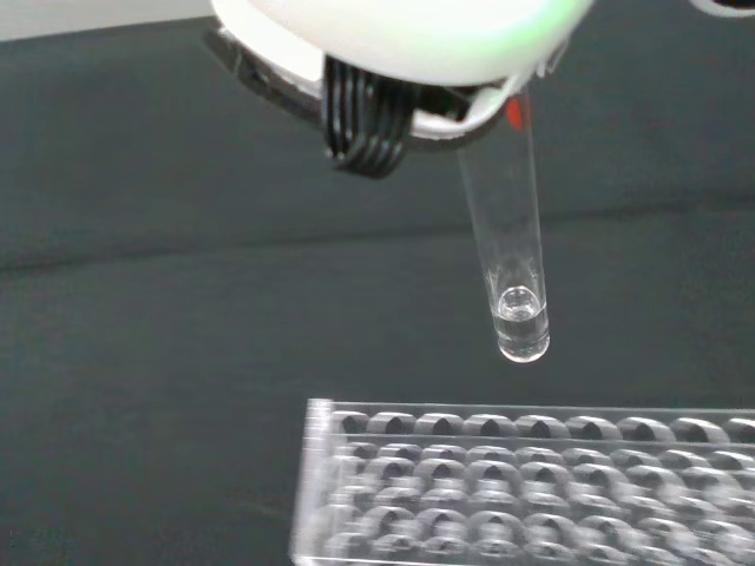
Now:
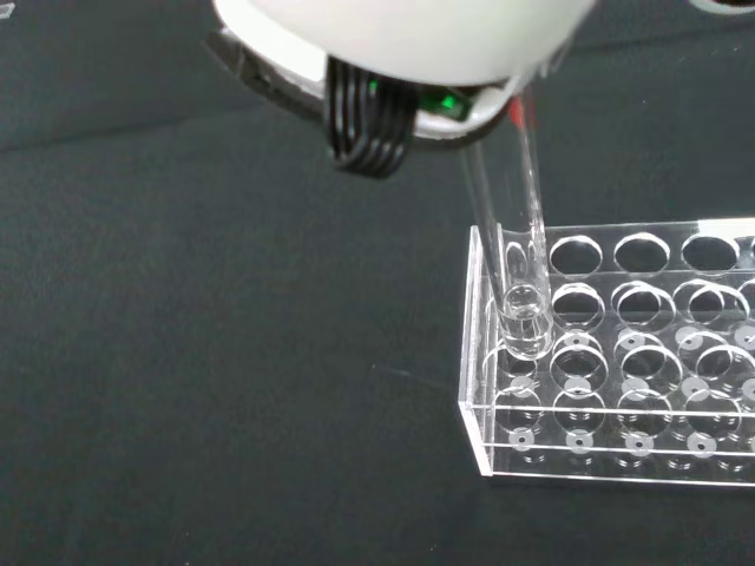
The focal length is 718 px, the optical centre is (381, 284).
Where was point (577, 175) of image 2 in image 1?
[430, 348]
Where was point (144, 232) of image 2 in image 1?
[58, 380]
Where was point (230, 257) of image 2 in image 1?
[135, 408]
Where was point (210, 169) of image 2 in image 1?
[123, 322]
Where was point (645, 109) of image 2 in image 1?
[487, 294]
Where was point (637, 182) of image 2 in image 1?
[476, 358]
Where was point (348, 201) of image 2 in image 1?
[242, 359]
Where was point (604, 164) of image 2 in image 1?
[452, 340]
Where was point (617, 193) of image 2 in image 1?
[460, 367]
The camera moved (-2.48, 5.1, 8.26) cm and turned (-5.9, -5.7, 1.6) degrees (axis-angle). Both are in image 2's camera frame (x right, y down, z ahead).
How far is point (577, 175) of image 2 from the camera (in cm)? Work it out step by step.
Same point in image 1: (430, 348)
Lens distortion: small
Corrected for the turn = (430, 348) rotated by (5.9, 5.7, -1.6) degrees = (503, 272)
Shift in y = 272 - 175 = 97 px
Pixels from centre = 272 - 284 = -12 px
Depth = (focal length × move down - pixels from centre × move ahead) / shift = (718 × 5.1 - (-12) × 8.26) / 97 = (3661.8 - (-99.12)) / 97 = 3760.92 / 97 = 38.8 cm
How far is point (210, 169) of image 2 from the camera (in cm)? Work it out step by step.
Same point in image 1: (123, 322)
Lens distortion: small
Corrected for the turn = (123, 322) rotated by (5.9, 5.7, -1.6) degrees = (201, 254)
Shift in y = 254 - 169 = 85 px
Pixels from centre = 254 - 284 = -30 px
Depth = (focal length × move down - pixels from centre × move ahead) / shift = (718 × 5.1 - (-30) × 8.26) / 85 = (3661.8 - (-247.8)) / 85 = 3909.6 / 85 = 46.0 cm
